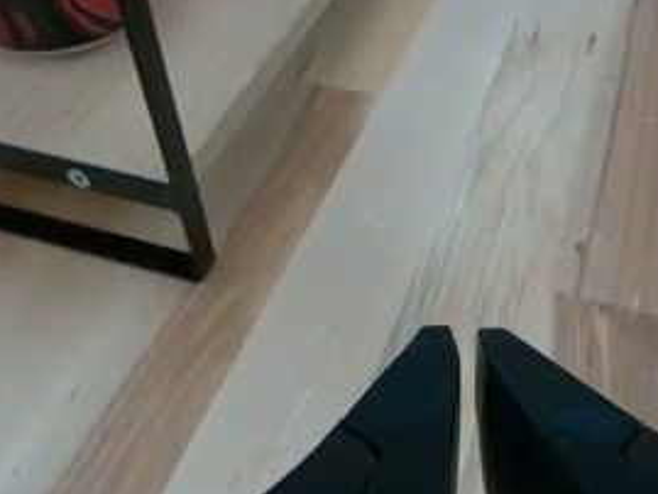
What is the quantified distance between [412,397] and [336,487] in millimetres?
20

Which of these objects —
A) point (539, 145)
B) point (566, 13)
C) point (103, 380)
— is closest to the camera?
point (103, 380)

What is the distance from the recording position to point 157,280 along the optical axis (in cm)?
27.6

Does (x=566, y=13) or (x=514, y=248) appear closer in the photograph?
(x=514, y=248)

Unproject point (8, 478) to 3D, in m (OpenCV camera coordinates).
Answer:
(-0.089, 0.065, 0.230)

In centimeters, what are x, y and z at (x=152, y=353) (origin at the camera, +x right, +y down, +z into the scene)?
(-5.5, 3.3, 25.6)

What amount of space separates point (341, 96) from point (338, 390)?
5.74 inches

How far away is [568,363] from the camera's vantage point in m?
0.24

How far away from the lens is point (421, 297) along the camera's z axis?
26.5 cm

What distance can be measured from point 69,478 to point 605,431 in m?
0.19

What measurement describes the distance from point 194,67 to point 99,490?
14.3 cm

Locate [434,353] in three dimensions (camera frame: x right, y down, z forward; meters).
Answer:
(0.013, 0.013, 0.096)

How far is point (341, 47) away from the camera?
14.36 inches

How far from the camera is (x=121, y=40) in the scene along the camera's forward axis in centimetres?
29.2

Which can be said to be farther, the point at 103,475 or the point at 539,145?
the point at 539,145

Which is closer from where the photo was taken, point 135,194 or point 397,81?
point 135,194

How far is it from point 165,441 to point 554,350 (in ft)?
0.40

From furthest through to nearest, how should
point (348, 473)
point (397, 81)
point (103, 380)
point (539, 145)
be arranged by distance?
point (397, 81) → point (539, 145) → point (103, 380) → point (348, 473)

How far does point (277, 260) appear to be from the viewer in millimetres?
279

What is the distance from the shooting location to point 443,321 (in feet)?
0.84

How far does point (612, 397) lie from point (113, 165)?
16.8cm

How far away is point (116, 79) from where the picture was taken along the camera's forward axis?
0.910ft

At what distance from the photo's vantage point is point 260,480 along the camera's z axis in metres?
0.22
